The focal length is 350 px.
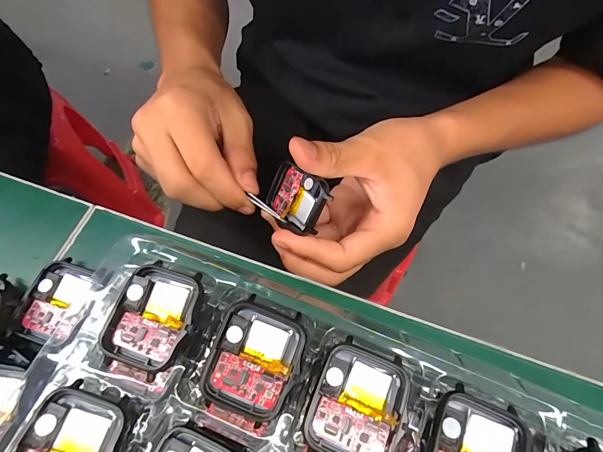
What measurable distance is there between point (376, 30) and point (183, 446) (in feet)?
1.044

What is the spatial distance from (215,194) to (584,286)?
99.6cm

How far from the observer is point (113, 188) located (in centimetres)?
86.0

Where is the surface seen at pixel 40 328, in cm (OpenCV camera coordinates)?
(-13.8, 5.5, 18.7)

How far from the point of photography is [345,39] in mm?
316

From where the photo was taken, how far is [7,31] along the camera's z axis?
56.7 cm

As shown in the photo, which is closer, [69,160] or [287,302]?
[287,302]

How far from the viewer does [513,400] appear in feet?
0.483

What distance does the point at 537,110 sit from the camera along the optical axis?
0.283 metres

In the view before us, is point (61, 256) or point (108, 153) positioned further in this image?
point (108, 153)

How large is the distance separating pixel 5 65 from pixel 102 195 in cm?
33.5

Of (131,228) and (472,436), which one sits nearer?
(472,436)

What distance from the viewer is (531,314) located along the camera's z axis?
860 mm

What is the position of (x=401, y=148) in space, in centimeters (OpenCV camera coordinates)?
(6.3, -4.8, 22.0)

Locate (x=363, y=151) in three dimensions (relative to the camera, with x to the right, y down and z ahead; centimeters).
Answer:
(3.8, -4.5, 21.3)

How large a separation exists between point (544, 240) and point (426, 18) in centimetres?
88.2

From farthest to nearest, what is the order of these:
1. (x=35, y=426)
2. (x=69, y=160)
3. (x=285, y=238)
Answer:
1. (x=69, y=160)
2. (x=285, y=238)
3. (x=35, y=426)

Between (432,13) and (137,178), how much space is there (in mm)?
862

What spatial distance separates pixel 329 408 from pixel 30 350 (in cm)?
16.1

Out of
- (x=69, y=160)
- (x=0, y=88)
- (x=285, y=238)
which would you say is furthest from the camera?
(x=69, y=160)

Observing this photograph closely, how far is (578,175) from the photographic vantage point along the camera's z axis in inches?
38.60

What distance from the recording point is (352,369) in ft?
0.498

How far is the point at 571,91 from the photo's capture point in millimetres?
290
